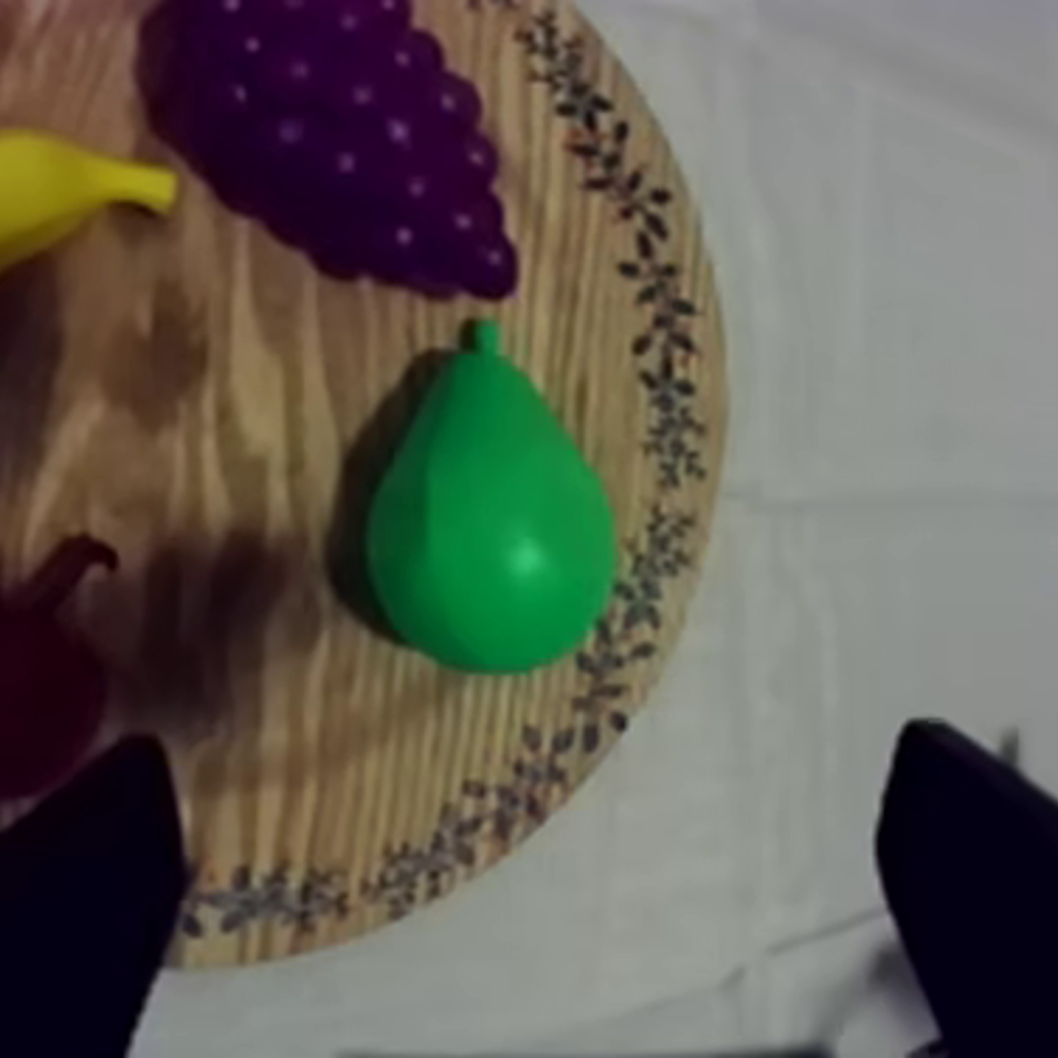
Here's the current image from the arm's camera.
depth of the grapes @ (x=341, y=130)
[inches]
9.9 inches

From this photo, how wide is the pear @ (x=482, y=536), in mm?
65 millimeters

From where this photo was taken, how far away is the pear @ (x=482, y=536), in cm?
26.3 centimeters

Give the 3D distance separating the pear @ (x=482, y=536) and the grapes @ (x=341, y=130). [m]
0.106 meters

